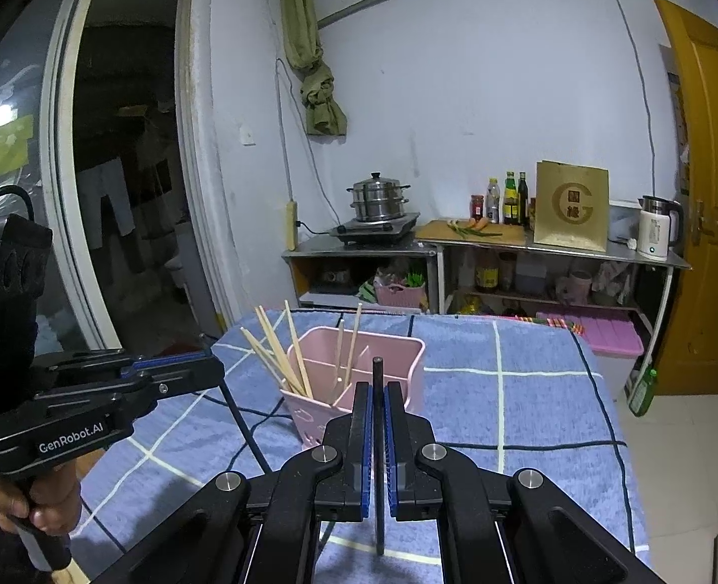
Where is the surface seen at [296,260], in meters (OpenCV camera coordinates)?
(-0.313, -0.162, 1.532)

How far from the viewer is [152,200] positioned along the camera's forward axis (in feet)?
8.439

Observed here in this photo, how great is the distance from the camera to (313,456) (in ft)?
0.241

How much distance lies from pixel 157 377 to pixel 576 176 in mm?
1189

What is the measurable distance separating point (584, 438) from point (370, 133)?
66.06 inches

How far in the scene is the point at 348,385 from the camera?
0.327m

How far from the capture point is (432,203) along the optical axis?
1565mm

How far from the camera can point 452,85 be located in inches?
50.03

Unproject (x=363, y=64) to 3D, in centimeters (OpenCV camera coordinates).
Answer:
(0.7, -128.0, 139.8)

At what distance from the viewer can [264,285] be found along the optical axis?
1409mm

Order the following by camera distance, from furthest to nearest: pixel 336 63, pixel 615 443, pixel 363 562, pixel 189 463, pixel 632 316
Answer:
pixel 336 63, pixel 632 316, pixel 189 463, pixel 615 443, pixel 363 562

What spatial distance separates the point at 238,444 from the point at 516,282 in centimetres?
139.3

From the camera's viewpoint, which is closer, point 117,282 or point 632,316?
point 632,316

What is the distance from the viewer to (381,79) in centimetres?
140.5

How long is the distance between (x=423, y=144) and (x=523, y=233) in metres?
0.700

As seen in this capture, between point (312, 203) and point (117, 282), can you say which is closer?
point (312, 203)

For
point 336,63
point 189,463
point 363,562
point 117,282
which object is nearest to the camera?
point 363,562

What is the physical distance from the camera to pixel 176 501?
11.06 inches

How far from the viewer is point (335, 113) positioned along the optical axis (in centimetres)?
153.8

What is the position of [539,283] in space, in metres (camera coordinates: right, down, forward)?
(0.862, -0.055, 1.312)

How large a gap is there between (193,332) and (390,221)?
74.60 inches

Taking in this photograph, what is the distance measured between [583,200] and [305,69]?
4.981ft
